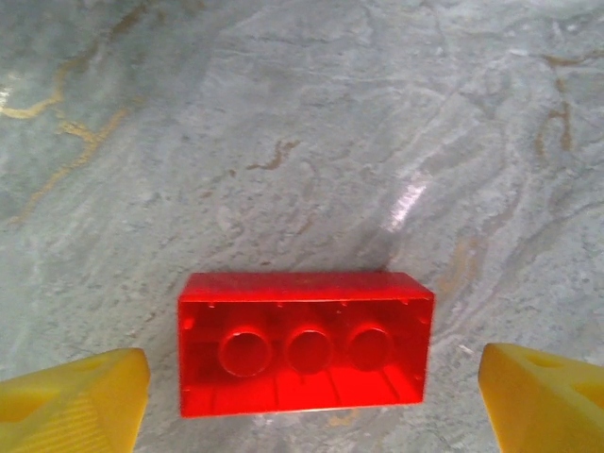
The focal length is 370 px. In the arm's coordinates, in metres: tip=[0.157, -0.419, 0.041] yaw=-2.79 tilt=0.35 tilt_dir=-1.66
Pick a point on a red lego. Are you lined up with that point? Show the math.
Red lego: at (327, 340)
Where the gripper would land: (310, 360)
Offset right in the image ≈ 0.005 m
Offset up in the image ≈ 0.006 m
Image right, in the arm's axes = (cos(yaw), sin(yaw)) = (cos(-2.79), sin(-2.79)) = (-0.939, -0.344)
Image up, in the arm's axes = (-sin(yaw), cos(yaw)) = (0.344, -0.939)
Move = offset right × image right + offset up × image up = 0.005 × (-0.939, -0.344) + 0.006 × (0.344, -0.939) = (-0.003, -0.007) m
Target = tip + move = (0.157, -0.419) + (-0.003, -0.007) = (0.154, -0.426) m
Distance to move = √((-0.003)² + (-0.007)²) = 0.008 m
Lined up (within 0.02 m)? 0.008 < 0.02, so yes
